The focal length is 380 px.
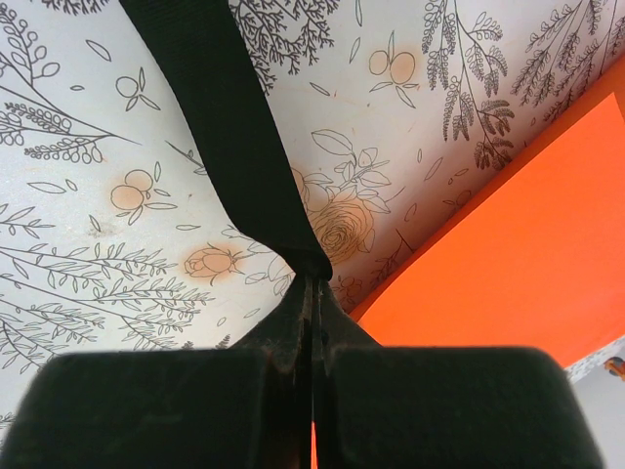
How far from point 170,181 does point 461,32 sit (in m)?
0.118

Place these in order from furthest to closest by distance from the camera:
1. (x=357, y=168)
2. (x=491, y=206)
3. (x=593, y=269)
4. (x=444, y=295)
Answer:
(x=593, y=269) → (x=444, y=295) → (x=491, y=206) → (x=357, y=168)

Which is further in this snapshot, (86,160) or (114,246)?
(114,246)

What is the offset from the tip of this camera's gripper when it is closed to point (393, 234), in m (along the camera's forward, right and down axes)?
(0.049, 0.042, -0.019)

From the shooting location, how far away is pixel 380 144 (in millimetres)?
157

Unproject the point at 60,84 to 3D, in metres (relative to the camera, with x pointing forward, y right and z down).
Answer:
(0.100, -0.066, -0.040)

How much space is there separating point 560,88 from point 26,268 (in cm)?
23.6

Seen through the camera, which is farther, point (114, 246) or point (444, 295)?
point (444, 295)

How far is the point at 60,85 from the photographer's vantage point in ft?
0.328

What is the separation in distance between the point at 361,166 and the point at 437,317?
125 mm

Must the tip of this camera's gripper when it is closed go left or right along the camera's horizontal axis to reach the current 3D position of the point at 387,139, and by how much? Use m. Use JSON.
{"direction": "right", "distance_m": 0.031}

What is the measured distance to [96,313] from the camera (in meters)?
0.151

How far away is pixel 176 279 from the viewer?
157 mm

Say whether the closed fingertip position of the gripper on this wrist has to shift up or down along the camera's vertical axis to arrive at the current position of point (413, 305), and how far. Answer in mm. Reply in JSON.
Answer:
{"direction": "down", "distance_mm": 22}

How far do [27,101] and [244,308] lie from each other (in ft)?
0.392

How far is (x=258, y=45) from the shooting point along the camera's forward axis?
0.375 feet

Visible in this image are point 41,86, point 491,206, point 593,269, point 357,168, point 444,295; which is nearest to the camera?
point 41,86

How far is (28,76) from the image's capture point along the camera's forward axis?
0.096 metres

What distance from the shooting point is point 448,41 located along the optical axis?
140mm

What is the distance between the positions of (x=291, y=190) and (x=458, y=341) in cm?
18.4

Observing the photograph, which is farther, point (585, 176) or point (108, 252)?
point (585, 176)

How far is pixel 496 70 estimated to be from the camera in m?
0.158

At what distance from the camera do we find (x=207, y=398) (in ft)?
0.102

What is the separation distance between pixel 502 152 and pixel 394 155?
0.226 ft

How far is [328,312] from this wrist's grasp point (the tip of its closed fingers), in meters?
0.047

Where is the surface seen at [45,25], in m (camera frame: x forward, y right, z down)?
(0.092, -0.064, -0.051)

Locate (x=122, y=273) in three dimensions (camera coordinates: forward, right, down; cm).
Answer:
(14.4, -7.1, 1.4)
